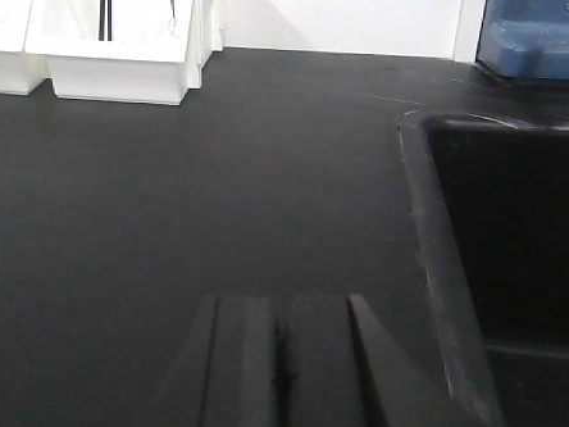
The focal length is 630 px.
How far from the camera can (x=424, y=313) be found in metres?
0.38

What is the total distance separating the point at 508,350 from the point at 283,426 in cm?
69.4

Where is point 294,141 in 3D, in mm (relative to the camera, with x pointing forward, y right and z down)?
(584, 9, -67)

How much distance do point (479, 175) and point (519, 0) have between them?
24.6 cm

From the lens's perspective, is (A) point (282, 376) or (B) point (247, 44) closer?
(A) point (282, 376)

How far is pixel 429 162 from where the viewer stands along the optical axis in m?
0.55

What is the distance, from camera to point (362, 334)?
105 millimetres

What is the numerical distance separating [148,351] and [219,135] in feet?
0.93

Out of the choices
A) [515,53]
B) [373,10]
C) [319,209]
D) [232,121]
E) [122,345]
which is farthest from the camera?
[373,10]

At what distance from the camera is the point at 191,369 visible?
9.6 centimetres

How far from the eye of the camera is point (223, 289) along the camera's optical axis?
1.303 feet

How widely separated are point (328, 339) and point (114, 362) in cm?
26.4

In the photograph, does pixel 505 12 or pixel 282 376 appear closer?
pixel 282 376

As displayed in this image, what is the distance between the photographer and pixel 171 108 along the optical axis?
64.0 centimetres

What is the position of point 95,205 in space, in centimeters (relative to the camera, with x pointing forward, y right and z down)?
(47.7, -14.2, -0.6)

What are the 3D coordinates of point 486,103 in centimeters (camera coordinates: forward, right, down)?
(67.5, 21.7, -11.9)

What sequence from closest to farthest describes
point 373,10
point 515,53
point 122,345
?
point 122,345 < point 515,53 < point 373,10

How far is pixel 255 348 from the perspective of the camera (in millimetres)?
99

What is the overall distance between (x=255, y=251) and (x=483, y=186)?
311 millimetres

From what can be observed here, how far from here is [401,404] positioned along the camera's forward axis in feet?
0.28

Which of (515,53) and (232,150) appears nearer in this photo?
(232,150)

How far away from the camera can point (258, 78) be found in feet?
2.38

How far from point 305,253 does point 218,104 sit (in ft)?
0.90
